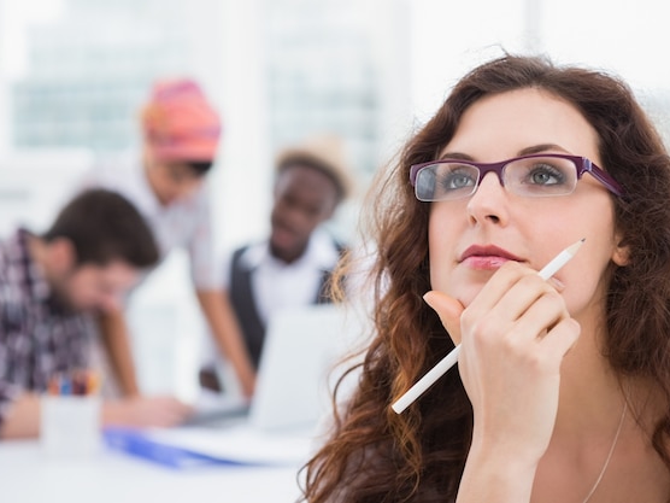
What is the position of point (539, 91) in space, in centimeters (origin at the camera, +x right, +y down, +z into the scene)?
(30, -23, 140)

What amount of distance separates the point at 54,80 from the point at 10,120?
34cm

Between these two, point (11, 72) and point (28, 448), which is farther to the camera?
point (11, 72)

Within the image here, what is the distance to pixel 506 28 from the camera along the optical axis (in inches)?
159

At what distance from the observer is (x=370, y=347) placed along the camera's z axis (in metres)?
1.59

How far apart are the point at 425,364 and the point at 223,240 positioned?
3376mm

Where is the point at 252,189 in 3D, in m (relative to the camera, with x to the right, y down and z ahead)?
(-0.42, -0.31, 4.84)

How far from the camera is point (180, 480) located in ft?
6.64

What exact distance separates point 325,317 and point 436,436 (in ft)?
3.29

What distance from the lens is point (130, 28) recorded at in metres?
5.00

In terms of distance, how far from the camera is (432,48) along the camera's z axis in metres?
4.50

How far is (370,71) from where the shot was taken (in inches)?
190

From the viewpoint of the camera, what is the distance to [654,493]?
1364 millimetres

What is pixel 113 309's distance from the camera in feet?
9.57

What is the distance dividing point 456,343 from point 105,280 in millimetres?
1631

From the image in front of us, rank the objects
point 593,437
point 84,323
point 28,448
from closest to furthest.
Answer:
point 593,437 → point 28,448 → point 84,323

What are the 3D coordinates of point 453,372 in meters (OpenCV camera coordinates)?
(0.19, 0.19, 1.53)

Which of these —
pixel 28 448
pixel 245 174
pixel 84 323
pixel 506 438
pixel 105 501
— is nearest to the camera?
pixel 506 438

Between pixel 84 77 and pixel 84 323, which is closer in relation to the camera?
pixel 84 323

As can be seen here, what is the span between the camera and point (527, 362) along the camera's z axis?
1130 mm

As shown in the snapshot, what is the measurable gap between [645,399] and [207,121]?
2308 mm

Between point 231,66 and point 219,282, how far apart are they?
61.3 inches
